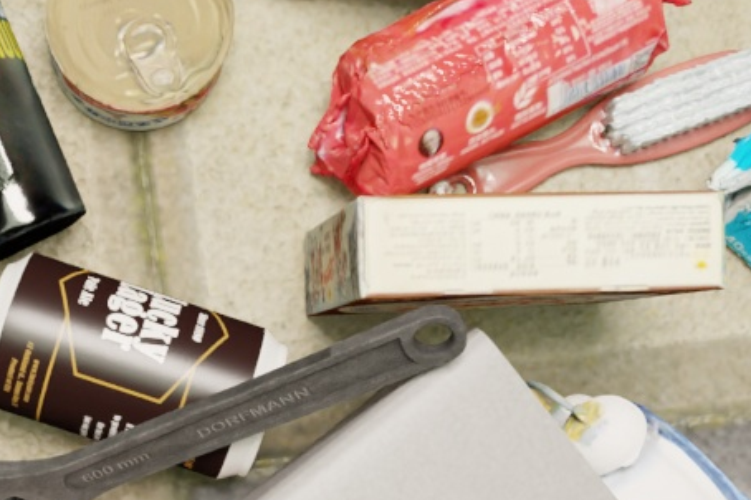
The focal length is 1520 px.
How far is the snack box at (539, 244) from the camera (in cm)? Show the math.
Edges: (303, 258), (723, 236)
Real size ≈ 17.9 cm
Apparent size = sqrt((723 - 303)^2 + (258 - 236)^2) = 421 px
Distance from the camera = focal length * real size / apparent size = 1520 * 17.9 / 421 = 64.6 cm
